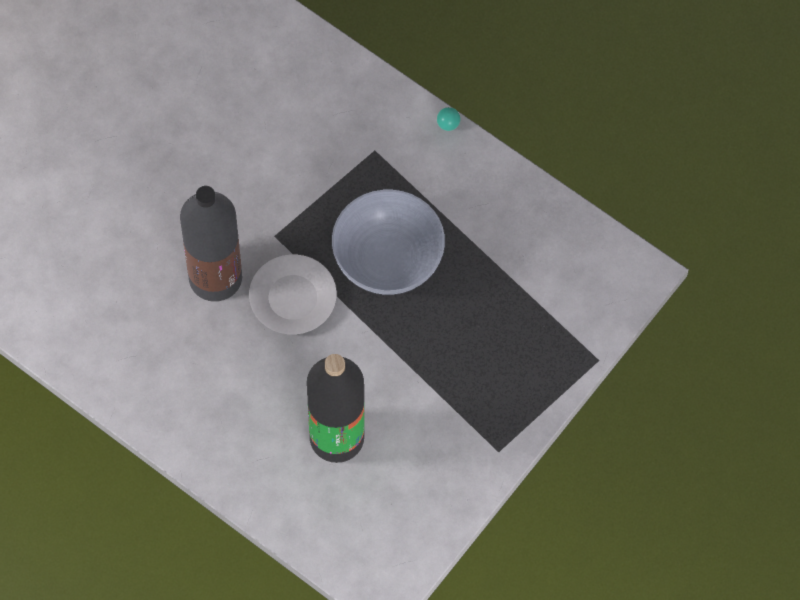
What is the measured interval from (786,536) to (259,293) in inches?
54.32

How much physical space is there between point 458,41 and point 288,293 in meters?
1.414

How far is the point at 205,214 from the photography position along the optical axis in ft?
14.236

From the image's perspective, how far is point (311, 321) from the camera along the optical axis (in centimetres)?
455.9

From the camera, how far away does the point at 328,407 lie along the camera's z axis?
426.0 cm

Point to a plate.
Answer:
[292, 294]

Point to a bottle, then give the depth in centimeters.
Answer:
(336, 408), 426.0 centimeters

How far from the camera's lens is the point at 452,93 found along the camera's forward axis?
5.813 meters

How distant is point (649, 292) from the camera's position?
459.9 centimetres

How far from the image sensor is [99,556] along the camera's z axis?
5402 mm

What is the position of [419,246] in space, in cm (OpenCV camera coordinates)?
(3.2, -8.8, 461.7)

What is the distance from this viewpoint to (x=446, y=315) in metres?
4.579

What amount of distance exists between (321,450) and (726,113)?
66.72 inches

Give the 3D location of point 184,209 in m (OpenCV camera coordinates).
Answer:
(-0.336, -0.141, 4.378)

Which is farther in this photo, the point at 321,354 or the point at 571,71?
the point at 571,71

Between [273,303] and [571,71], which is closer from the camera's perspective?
[273,303]

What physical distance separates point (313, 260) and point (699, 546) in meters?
1.221

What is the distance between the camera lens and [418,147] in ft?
15.426

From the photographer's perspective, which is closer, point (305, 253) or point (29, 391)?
point (305, 253)
